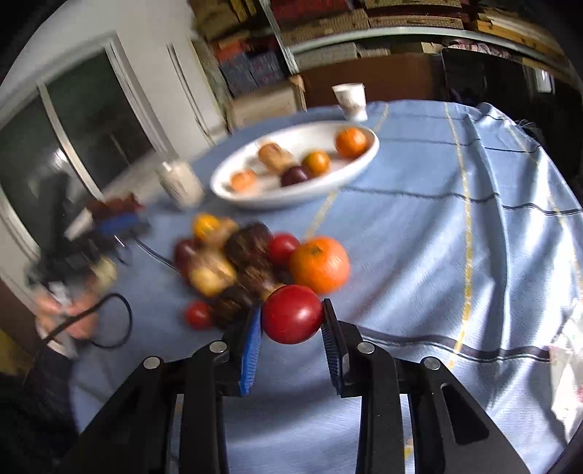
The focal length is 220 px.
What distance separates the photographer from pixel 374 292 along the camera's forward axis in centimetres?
16.1

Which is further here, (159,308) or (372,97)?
(372,97)

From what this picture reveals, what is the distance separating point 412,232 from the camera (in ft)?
0.61

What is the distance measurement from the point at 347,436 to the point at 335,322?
77 millimetres

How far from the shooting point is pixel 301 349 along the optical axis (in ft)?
0.48

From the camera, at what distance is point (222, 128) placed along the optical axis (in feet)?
5.04

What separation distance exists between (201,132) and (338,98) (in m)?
1.35

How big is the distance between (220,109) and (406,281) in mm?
1838

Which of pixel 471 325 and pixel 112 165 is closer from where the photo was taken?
pixel 471 325

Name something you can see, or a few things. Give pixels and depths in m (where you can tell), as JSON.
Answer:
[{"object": "white plate", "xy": [255, 193]}, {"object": "red tomato", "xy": [292, 314], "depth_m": 0.109}, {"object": "large orange", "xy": [319, 263], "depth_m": 0.156}]

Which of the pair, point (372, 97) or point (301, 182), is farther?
point (372, 97)

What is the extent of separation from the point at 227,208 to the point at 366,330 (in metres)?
0.26

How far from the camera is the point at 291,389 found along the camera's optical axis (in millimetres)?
127

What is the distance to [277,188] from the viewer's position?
30.1 cm

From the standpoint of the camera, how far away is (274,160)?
310mm

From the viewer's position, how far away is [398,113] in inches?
16.45

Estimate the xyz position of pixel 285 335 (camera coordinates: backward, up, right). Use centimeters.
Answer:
(-10.8, -4.4, -0.4)

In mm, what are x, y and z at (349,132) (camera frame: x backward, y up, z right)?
(-275, 161, 78)
